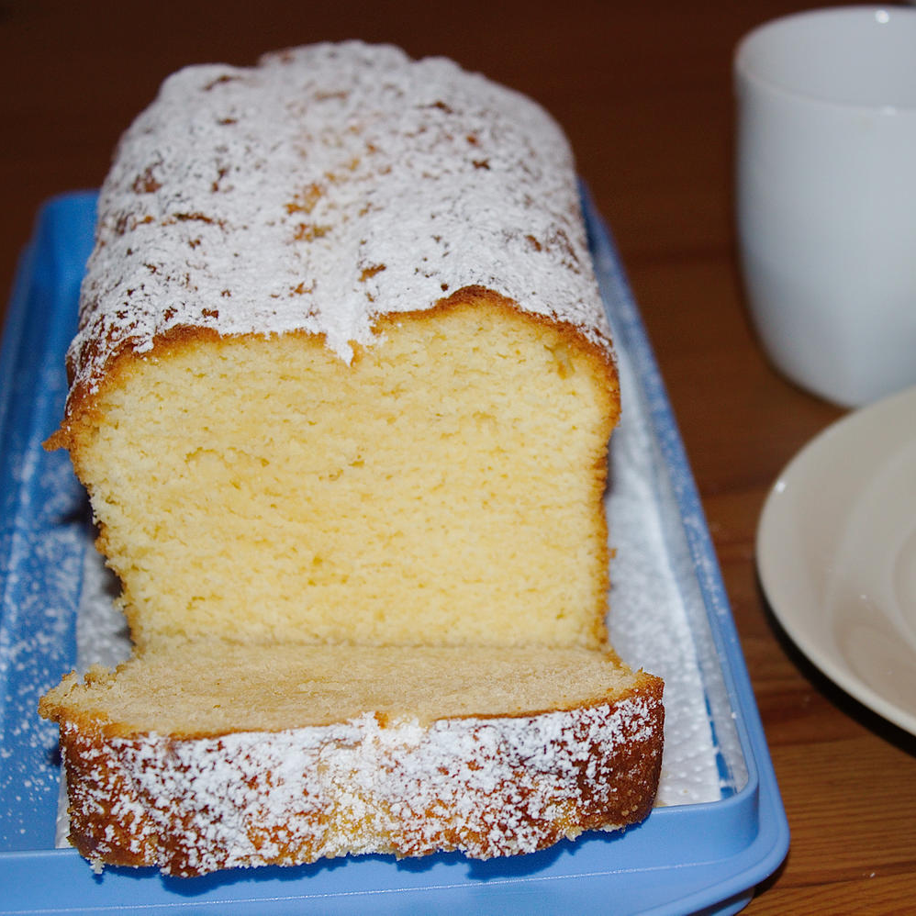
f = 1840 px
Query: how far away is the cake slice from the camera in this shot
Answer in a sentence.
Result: It's 0.349 metres away.
